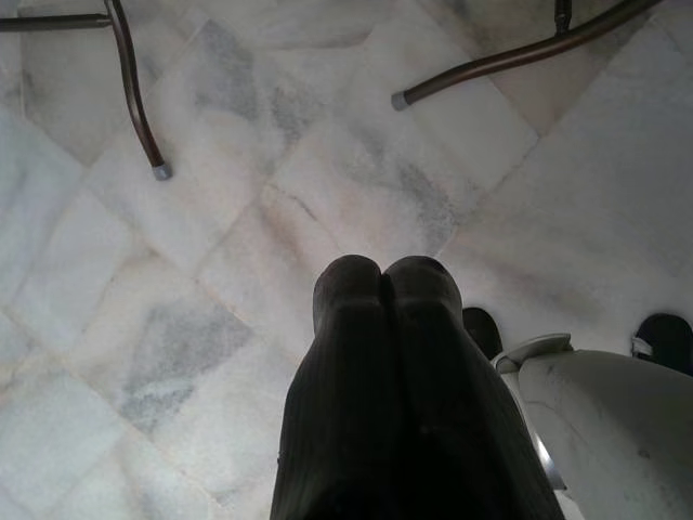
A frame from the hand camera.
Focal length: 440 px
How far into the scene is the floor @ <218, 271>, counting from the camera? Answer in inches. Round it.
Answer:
Around 28 in.
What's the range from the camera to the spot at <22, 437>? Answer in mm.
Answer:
Around 753 mm.
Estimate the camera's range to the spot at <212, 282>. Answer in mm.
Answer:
Around 709 mm.
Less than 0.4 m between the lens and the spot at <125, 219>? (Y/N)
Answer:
N.
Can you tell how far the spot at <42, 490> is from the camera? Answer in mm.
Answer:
Around 741 mm.
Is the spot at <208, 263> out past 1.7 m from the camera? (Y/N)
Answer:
N.
